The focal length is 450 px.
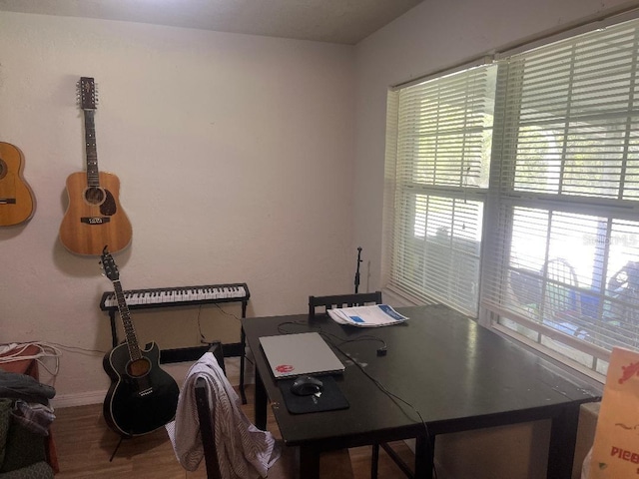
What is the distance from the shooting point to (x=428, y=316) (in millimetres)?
2152

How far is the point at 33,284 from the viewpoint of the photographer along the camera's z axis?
9.27ft

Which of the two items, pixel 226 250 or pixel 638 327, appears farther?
pixel 226 250

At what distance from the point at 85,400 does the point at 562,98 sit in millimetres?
3194

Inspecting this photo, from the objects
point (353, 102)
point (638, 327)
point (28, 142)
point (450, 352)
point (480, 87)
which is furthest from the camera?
point (353, 102)

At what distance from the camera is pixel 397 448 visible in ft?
8.36

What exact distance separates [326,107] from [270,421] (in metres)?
2.14

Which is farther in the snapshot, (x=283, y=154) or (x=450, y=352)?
(x=283, y=154)

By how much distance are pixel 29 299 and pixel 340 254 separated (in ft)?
6.80

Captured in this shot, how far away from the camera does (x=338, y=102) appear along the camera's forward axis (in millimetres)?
3248

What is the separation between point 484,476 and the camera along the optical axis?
1981mm

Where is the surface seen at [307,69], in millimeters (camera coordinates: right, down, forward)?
(-86, -1178, 3143)

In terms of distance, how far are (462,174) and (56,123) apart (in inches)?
93.1

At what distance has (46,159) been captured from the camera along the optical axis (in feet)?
8.96

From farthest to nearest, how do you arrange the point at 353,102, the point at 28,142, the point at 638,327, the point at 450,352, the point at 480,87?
1. the point at 353,102
2. the point at 28,142
3. the point at 480,87
4. the point at 450,352
5. the point at 638,327

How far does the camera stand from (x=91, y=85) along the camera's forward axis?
2697mm

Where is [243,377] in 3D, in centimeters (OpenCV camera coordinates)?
(-53, 95, 313)

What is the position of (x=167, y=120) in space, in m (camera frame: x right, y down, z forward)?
(-0.98, -0.77, 2.91)

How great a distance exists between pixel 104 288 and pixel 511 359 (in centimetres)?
245

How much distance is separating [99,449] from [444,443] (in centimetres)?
187

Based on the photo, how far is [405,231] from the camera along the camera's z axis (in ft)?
9.15

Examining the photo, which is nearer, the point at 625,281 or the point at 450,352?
the point at 625,281

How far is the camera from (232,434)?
1.43 metres
